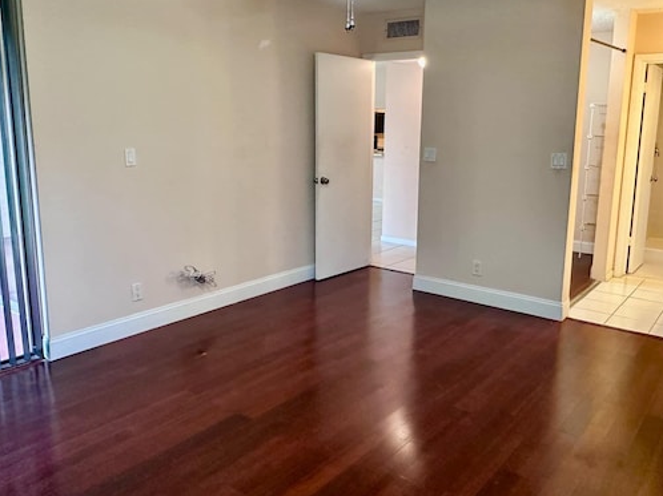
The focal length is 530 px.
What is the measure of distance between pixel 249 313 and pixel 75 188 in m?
1.60

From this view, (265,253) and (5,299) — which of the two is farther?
(265,253)

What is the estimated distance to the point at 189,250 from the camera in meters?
4.19

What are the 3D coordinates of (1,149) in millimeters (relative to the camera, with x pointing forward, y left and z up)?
(3249, 1944, 587)

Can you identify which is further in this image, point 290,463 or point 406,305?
point 406,305

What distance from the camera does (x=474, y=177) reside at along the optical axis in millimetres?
4411

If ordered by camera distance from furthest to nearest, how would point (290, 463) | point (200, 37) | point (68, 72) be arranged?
point (200, 37)
point (68, 72)
point (290, 463)

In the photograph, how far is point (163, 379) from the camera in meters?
3.26

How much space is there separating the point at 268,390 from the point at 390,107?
452 cm

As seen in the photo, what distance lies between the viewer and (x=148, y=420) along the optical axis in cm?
283

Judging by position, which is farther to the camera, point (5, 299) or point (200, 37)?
point (200, 37)

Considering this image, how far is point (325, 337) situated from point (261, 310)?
782 millimetres

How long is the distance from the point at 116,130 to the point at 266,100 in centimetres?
140

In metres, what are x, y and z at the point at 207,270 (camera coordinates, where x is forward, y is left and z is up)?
(4.34, 0.99, -0.18)

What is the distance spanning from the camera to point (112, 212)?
3.66 meters

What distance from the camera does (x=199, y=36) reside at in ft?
13.0

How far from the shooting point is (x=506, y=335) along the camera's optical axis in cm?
387

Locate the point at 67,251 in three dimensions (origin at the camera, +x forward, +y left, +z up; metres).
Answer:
(3.48, 1.66, -0.02)

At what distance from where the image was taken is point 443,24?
4.34 m

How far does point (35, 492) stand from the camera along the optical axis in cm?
230

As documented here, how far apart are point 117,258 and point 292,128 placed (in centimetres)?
194

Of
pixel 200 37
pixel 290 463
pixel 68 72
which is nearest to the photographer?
pixel 290 463

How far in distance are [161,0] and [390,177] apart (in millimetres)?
3768
